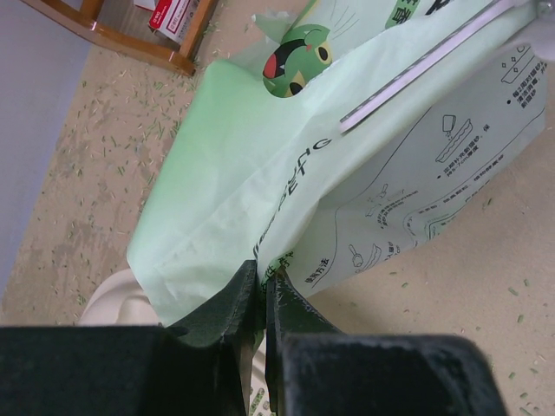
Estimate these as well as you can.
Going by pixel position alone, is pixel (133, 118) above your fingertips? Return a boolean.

True

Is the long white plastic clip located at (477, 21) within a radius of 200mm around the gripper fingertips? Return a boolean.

True

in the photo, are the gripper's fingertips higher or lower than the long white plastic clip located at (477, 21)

Lower

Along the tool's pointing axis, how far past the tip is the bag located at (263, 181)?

20mm

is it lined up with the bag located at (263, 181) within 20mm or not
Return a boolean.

False

